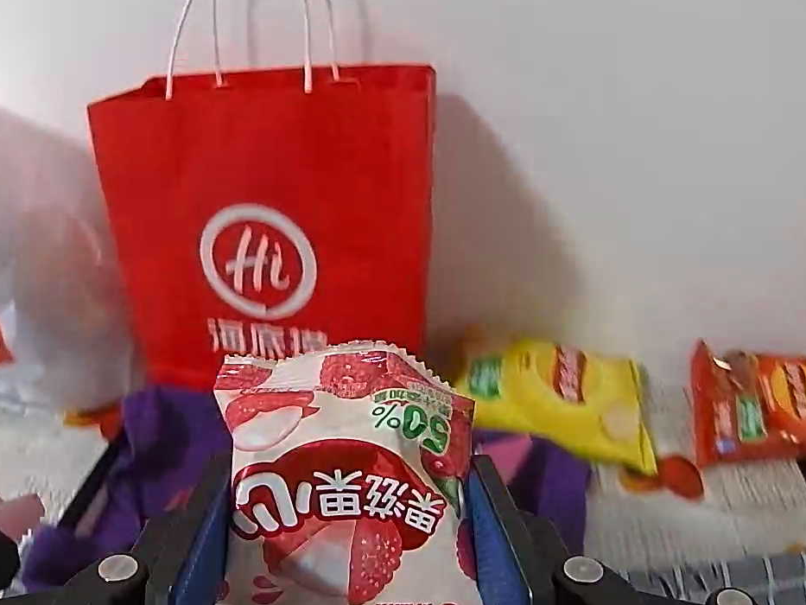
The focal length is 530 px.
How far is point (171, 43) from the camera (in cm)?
36.6
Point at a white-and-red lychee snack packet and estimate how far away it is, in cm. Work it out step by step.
Position in the image: (352, 556)
Endpoints: (233, 501), (463, 501)
Apparent size = 463 - 233 = 230 px
Physical size ≈ 4.6 cm
Depth = focal length · physical size / apparent size = 530 · 4.6 / 230 = 10.6 cm
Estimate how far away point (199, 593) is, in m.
0.081
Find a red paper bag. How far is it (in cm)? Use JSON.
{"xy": [270, 200], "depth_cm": 31.9}
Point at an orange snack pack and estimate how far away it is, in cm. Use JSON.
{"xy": [760, 407], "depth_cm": 37.1}
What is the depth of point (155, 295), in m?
0.386
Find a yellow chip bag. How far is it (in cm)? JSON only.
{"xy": [578, 399], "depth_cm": 39.8}
